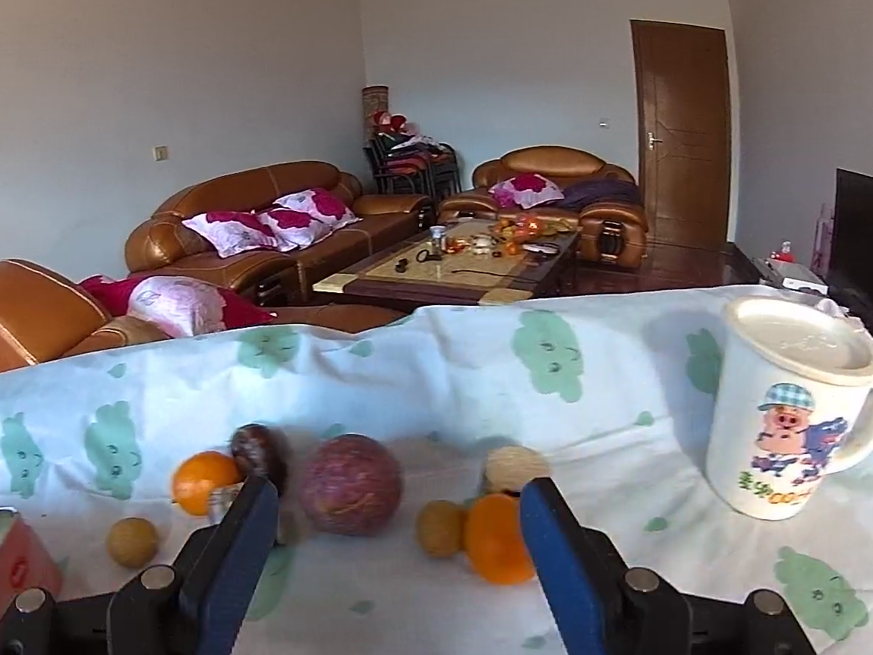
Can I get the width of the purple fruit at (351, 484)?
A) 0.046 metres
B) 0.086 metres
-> A)
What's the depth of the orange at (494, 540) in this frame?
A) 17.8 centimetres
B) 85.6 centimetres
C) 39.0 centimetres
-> A)
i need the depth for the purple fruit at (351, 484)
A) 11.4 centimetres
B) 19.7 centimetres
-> B)
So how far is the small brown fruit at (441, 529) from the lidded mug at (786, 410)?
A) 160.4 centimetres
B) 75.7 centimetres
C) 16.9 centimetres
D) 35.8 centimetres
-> C)
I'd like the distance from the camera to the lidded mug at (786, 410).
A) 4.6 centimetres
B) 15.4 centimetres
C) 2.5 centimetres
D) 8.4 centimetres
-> B)
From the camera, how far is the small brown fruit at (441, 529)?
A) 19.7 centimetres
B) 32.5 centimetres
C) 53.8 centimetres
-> A)
